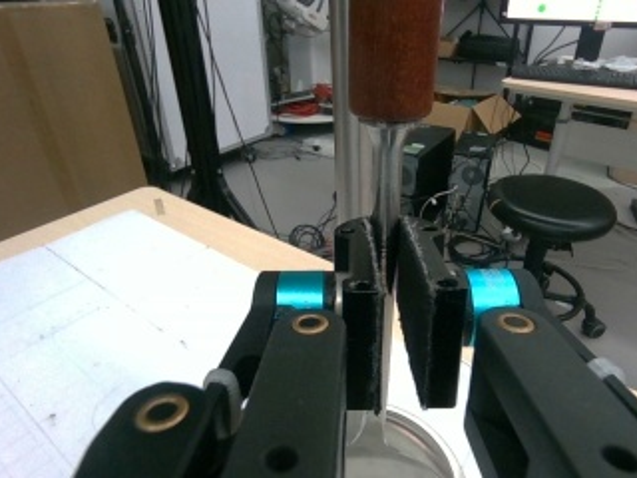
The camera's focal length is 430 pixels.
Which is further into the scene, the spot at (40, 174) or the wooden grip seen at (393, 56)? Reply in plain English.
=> The spot at (40, 174) is farther.
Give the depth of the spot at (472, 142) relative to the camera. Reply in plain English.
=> Estimated at 178 cm.
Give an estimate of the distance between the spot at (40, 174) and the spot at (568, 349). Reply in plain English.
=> 216 cm or so.
